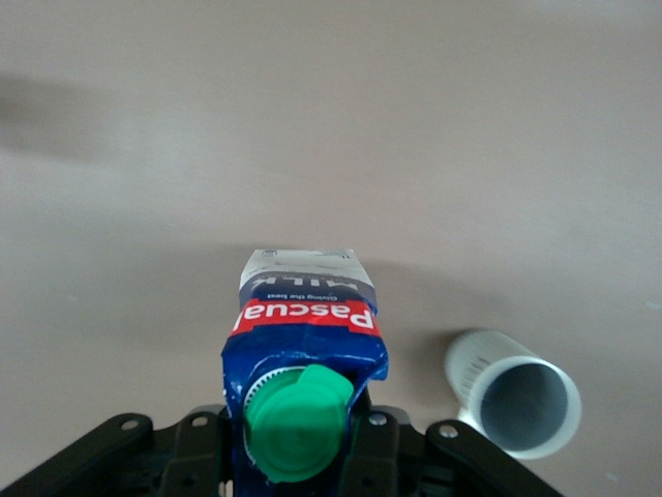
From where the picture was taken, the carton at (305, 321) is about 13.2 cm away.
The real-world distance between pixel (633, 408) and the carton at (305, 321) is approximately 44.4 cm.
Looking through the camera, pixel (164, 375) is about 42.6 cm away.
